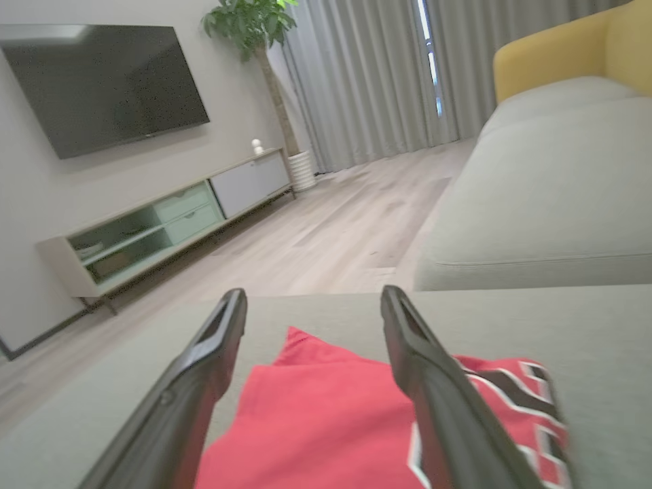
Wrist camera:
Question: What are the coordinates, in mm, of the television in a camera-centered frame with axes x right, y down, z forward?
Answer: (-1280, -1207, 2049)

